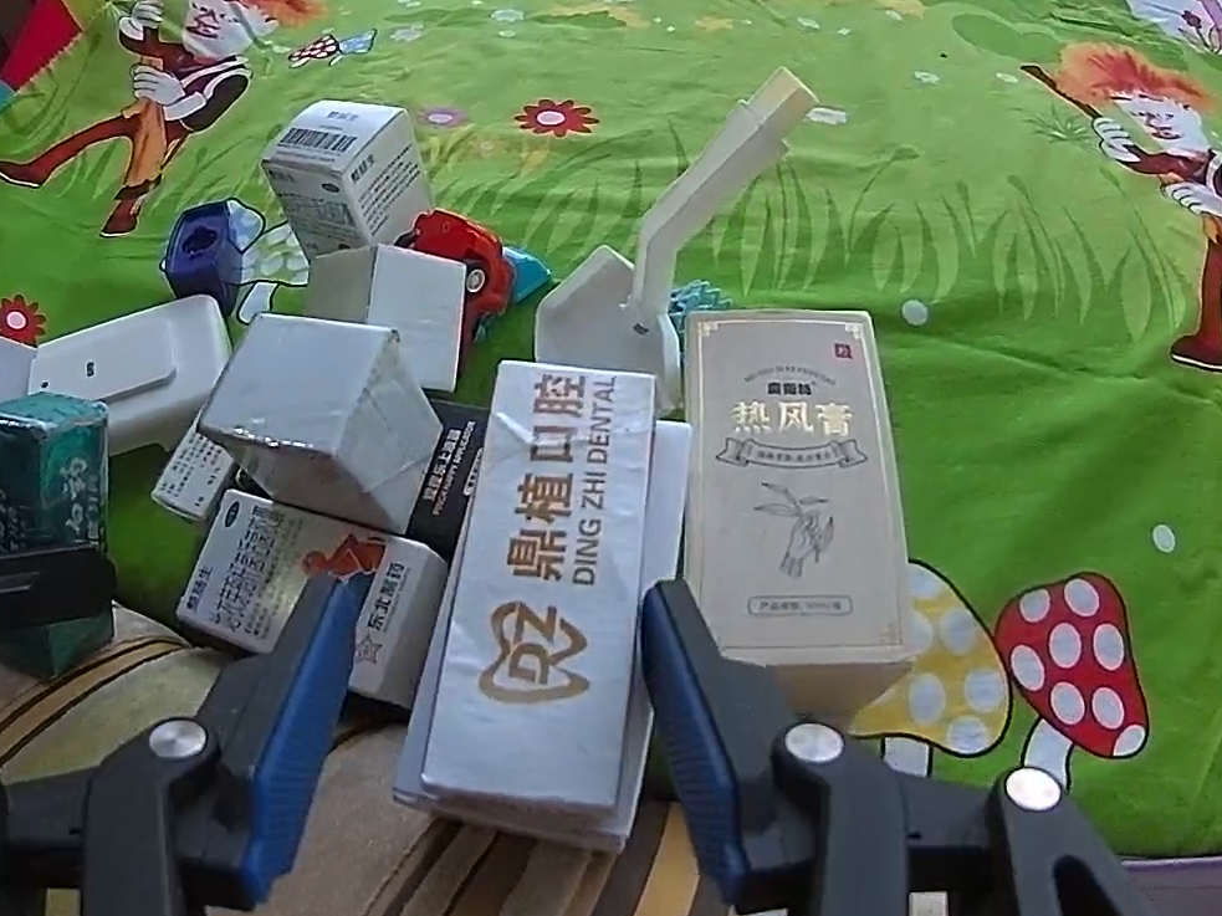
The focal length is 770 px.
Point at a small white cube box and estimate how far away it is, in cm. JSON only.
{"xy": [387, 286], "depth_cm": 21.3}
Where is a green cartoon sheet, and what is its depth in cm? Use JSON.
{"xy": [1146, 208], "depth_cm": 24.6}
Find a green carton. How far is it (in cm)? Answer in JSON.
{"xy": [41, 449], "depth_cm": 15.6}
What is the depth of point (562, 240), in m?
0.296
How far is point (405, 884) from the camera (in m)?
0.124
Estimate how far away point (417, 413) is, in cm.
18.9
